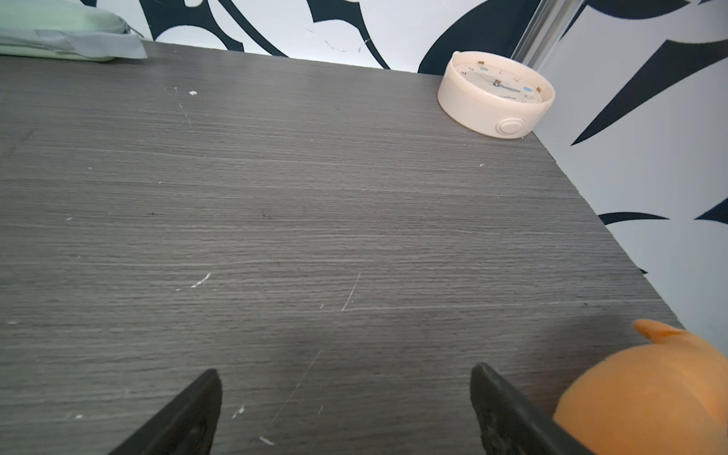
<question>How far must the end effector travel sideways and vertically to aim directly at the orange plush toy at pixel <649, 393>? Give it in cm.</question>
<answer>11.5 centimetres to the right, then 1.1 centimetres down.</answer>
<question>Estimate depth: the orange plush toy at pixel <649, 393>. Give it in cm.</question>
<answer>About 9.9 centimetres.</answer>
